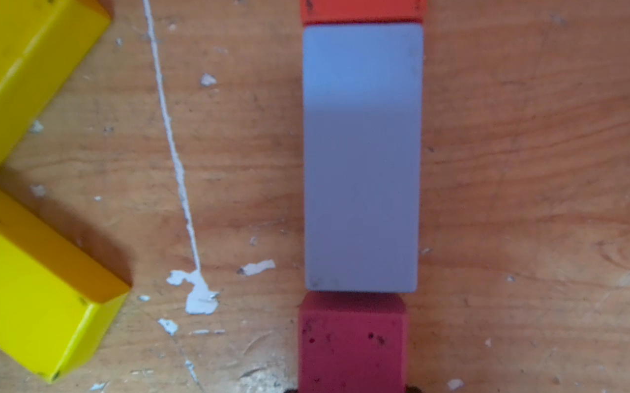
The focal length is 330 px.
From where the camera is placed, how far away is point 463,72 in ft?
0.295

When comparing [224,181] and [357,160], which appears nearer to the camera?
[357,160]

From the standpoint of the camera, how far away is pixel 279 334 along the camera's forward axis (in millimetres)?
104

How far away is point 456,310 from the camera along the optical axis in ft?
0.307

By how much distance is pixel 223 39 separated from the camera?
102 mm

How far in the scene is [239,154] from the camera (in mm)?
103

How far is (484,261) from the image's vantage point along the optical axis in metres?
0.091

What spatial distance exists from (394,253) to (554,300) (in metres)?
0.054

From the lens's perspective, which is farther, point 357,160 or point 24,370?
point 24,370

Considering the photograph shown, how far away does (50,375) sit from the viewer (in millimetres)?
101

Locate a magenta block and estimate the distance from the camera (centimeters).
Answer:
(351,354), 8.0 centimeters

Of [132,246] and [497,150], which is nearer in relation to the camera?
[497,150]

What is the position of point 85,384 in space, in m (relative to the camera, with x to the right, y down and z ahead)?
(-0.076, 0.060, 0.117)

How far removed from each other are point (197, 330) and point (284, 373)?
31 millimetres

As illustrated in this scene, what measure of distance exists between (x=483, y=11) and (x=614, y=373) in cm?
10.6

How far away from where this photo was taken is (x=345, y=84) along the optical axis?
0.080 m

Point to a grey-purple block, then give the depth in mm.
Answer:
(361, 155), 80 mm

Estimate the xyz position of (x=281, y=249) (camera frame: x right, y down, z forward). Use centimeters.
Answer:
(-1.0, 1.5, 10.2)
